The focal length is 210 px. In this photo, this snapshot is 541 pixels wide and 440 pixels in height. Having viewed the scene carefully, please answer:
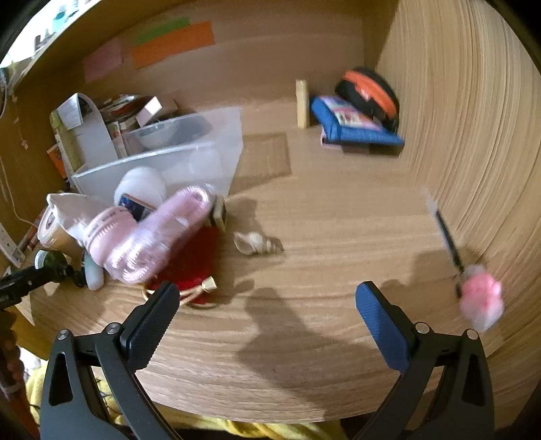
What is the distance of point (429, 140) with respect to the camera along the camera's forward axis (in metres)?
0.19

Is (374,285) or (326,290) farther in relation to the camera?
(326,290)

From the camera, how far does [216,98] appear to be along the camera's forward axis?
39.2 centimetres

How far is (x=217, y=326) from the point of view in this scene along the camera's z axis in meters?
0.13

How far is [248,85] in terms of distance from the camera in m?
0.37

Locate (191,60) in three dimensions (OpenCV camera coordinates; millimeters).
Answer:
(-164, -356, 324)

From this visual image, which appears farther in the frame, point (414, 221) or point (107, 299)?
point (414, 221)

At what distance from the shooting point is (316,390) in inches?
3.72

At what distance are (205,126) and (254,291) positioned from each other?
29.5cm

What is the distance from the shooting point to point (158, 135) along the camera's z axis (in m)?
0.33

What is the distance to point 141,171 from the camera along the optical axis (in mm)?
192

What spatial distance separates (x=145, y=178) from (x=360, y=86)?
0.33 metres

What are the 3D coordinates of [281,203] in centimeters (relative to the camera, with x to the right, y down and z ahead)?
(1.6, -2.3, 22.5)

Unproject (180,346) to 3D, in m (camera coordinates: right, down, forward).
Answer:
(-0.061, 0.086, 0.121)

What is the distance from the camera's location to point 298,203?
222 millimetres

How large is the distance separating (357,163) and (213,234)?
224 millimetres

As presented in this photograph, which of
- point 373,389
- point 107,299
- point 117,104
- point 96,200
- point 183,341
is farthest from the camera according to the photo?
point 117,104

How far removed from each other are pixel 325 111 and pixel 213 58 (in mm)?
269

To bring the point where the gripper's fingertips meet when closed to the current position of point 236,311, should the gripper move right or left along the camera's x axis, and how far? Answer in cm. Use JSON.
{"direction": "left", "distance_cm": 2.3}

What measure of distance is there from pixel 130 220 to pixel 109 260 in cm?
5.4

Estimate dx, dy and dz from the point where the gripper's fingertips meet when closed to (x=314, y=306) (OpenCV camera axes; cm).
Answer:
(3.3, 2.1, 0.8)

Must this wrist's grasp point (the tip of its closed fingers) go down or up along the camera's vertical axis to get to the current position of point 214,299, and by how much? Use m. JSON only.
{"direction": "down", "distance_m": 0.020}

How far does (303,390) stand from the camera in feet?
0.31

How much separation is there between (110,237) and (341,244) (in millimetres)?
202

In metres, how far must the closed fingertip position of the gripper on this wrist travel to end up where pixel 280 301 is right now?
0.03

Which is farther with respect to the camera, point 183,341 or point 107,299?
point 107,299

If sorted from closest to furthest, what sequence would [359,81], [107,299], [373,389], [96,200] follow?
[373,389] → [107,299] → [96,200] → [359,81]
